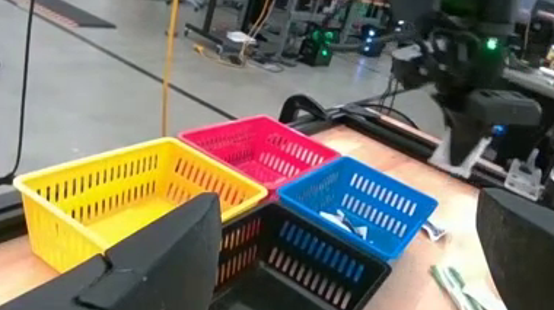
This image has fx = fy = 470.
> I wonder which is closer to the gripper fingertips, the yellow bin at [96, 198] or the blue bin at [349, 187].
The yellow bin.
